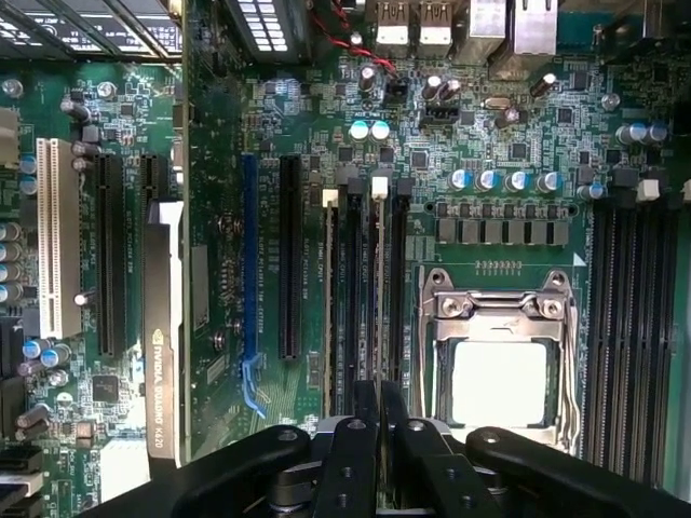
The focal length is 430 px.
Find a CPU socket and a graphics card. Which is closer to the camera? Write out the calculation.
CPU socket: pixel (502, 366), depth ~ 19.2 cm
Graphics card: pixel (162, 334), depth ~ 12.7 cm
Compare the depths: 12.7 < 19.2
Closer: graphics card
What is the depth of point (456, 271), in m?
0.20
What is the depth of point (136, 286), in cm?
19.6
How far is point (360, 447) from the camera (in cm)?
9.7
